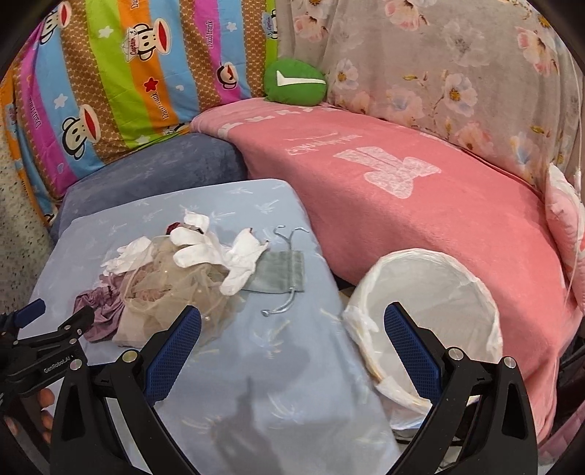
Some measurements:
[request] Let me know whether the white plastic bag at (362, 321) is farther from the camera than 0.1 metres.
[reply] Yes
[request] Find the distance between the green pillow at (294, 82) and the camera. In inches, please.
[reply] 38.5 inches
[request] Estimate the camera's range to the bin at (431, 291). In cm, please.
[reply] 35.2 centimetres
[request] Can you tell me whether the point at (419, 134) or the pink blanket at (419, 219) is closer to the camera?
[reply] The pink blanket at (419, 219)
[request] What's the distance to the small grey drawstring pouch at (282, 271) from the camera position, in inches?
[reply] 12.1 inches
